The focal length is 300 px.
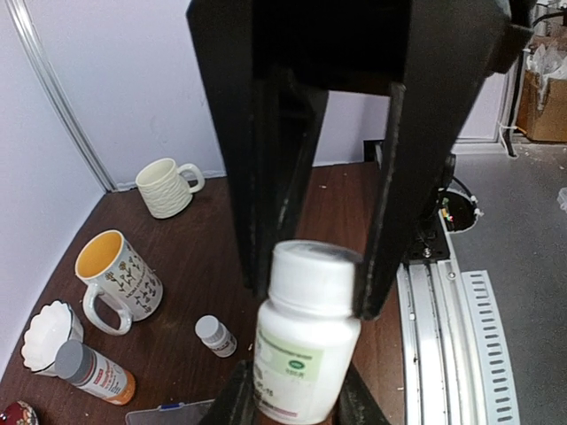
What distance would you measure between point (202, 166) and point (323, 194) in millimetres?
333

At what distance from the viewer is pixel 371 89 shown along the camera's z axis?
10.2 centimetres

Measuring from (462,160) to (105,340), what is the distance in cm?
70.8

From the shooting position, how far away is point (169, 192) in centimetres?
53.5

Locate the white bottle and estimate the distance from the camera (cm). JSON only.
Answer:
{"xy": [306, 345], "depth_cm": 6.6}

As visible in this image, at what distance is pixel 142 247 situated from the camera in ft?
1.705

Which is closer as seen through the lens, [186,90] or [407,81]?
[407,81]

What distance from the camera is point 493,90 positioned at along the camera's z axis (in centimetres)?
46.9

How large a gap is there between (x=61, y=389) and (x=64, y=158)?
55.8 cm

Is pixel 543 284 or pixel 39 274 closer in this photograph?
pixel 543 284

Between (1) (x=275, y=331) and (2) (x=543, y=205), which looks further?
(2) (x=543, y=205)

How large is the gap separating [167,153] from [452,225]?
24.91 inches

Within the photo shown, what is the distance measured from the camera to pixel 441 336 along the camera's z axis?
301 mm

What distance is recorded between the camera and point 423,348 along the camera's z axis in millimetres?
298

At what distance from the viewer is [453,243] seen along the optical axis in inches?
15.30

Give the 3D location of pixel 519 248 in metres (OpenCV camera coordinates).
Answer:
(0.334, 0.039, 0.350)

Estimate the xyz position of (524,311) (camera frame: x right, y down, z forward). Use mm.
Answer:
(293, 113, 287)

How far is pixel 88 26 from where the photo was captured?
44.8cm
